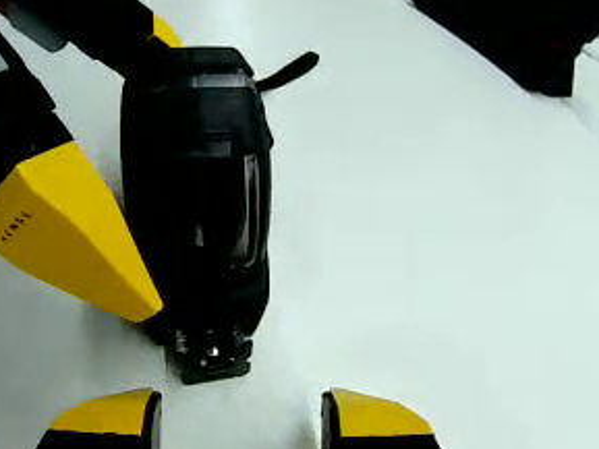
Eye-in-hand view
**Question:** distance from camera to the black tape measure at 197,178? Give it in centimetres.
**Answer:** Maybe 11.5 cm.

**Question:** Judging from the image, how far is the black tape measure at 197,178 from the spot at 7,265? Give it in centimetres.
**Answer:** Somewhere around 11.7 cm.

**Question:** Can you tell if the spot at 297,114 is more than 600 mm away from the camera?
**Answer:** No.

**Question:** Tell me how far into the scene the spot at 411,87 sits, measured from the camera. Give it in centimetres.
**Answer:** 32.7 cm.

